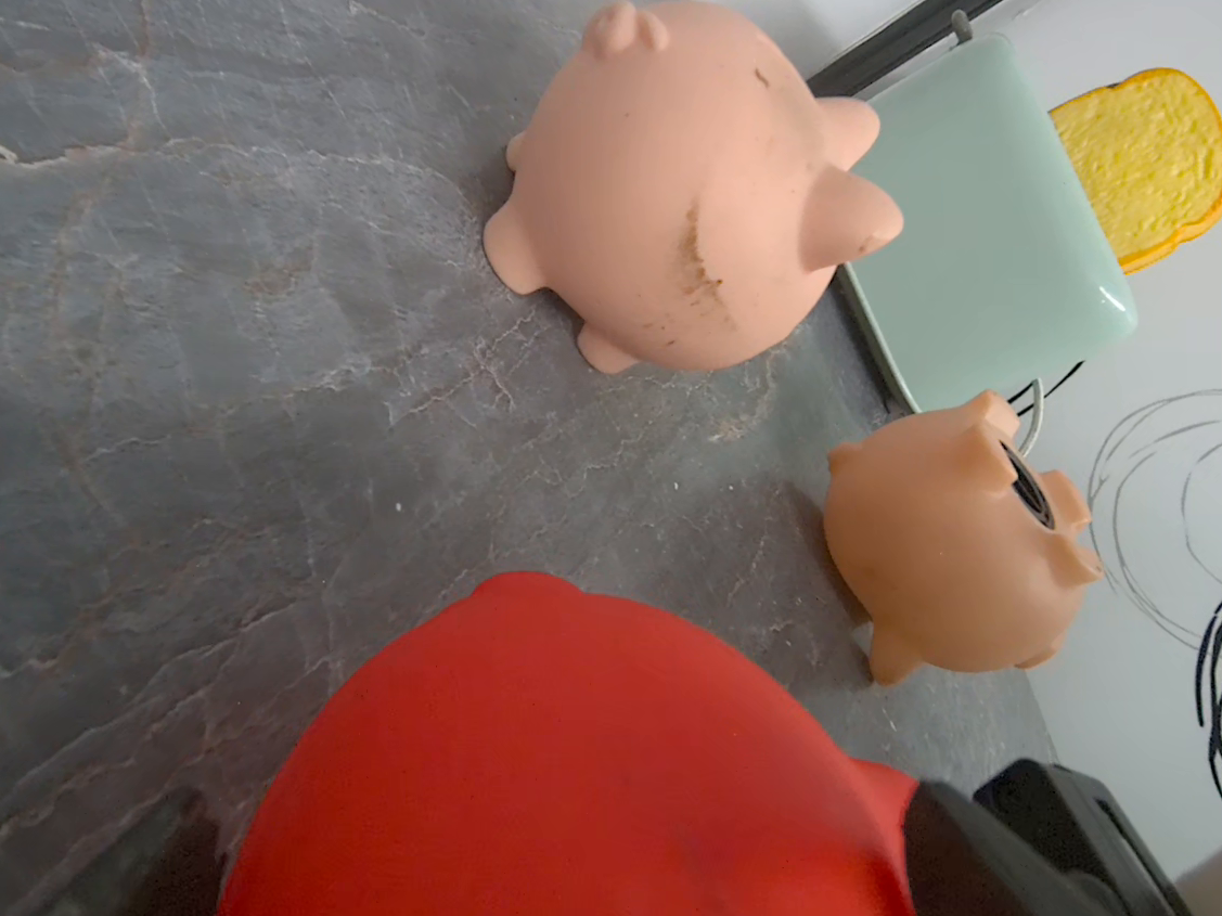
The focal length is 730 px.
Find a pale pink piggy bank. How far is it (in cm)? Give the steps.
Position in the image: (687, 209)
Edge pixels: (540, 101), (818, 297)
Span in the image = √((818 - 540)² + (297 - 101)²) = 340 px
Real span ≈ 10.6 cm
Distance = focal length × real span / span in the image = 730 × 10.6 / 340 = 22.8 cm
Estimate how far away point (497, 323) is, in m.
0.24
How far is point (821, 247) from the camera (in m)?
0.22
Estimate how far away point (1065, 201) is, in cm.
47.0
